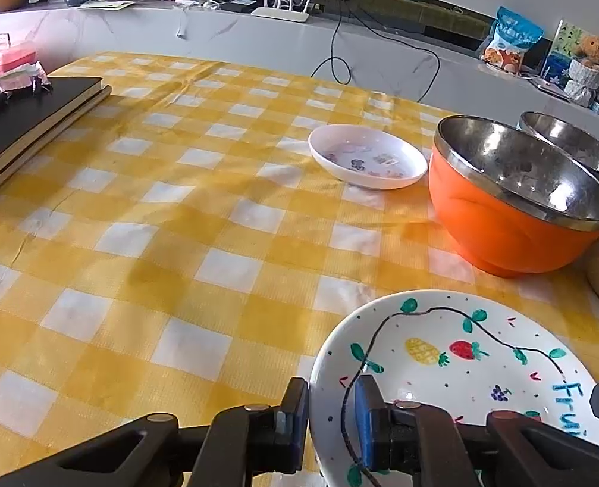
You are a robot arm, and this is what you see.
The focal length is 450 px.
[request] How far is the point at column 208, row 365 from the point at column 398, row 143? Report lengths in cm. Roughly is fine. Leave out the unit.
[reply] 27
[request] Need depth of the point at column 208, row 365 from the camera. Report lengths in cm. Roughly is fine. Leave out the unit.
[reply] 18
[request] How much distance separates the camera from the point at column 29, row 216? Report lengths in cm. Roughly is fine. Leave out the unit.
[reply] 24
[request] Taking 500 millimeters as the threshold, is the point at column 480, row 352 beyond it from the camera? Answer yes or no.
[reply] No
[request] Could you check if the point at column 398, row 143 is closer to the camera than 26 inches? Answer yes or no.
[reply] Yes
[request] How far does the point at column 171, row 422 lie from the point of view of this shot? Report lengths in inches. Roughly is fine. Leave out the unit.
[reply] 4
